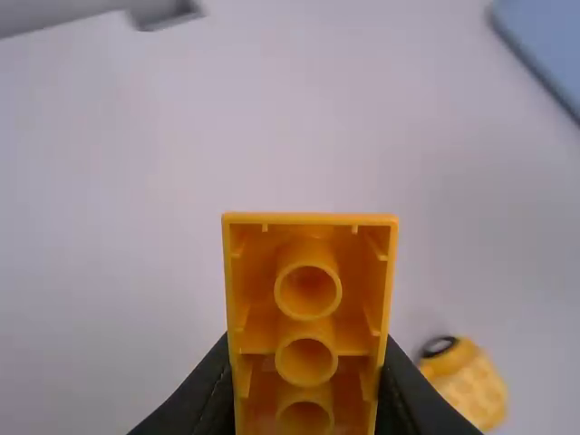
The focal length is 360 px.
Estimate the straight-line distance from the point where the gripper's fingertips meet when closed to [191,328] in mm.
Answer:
161

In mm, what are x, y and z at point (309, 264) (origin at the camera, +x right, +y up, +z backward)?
(2, -8, -68)

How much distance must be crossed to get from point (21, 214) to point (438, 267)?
1.028 ft

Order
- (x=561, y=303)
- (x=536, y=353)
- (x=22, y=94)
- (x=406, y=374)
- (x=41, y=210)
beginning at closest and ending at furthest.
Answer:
1. (x=406, y=374)
2. (x=41, y=210)
3. (x=22, y=94)
4. (x=536, y=353)
5. (x=561, y=303)

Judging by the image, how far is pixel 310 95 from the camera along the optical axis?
0.328 metres

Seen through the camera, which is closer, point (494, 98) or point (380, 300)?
point (380, 300)

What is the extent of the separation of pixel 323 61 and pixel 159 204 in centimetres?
21.2

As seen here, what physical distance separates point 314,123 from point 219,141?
8.8 centimetres

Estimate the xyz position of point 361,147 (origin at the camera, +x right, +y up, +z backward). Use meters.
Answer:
(0.058, 0.067, -0.322)

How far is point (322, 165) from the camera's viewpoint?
12.00 inches

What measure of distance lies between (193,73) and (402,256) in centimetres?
23.7

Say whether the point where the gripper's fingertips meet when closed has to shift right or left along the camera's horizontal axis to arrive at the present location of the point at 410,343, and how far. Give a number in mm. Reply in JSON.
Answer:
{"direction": "right", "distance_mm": 87}

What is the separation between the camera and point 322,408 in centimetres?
8.2

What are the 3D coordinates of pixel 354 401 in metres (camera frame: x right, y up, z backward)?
(0.013, -0.042, -0.081)

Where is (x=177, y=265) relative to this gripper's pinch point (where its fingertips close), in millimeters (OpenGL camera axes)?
(-84, 3, -151)

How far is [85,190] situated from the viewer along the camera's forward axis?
24.6 cm

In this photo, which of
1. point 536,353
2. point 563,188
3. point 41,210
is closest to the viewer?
point 41,210

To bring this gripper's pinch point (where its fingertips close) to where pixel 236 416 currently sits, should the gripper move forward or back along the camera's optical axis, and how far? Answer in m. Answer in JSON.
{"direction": "back", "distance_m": 0.018}

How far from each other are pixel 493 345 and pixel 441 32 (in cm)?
34.6

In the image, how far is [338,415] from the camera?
0.082 metres

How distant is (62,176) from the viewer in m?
0.245

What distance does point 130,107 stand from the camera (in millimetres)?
276

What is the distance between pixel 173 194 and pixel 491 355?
28.4cm

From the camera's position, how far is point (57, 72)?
0.270 metres

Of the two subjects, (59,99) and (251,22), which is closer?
(59,99)

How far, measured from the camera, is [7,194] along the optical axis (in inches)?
9.14

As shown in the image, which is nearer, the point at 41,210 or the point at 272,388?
the point at 272,388
